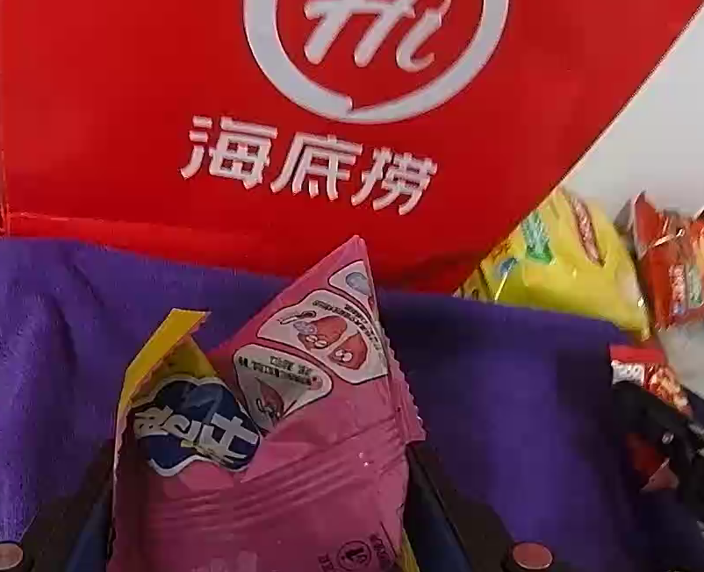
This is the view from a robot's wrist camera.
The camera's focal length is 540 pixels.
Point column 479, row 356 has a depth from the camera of 10.9 inches.
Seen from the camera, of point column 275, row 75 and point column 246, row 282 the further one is point column 246, row 282.
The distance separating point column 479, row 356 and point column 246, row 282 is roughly 5.2 inches.
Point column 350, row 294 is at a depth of 4.9 inches.
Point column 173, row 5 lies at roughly 5.1 inches from the camera.
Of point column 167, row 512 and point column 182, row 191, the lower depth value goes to point column 167, row 512.
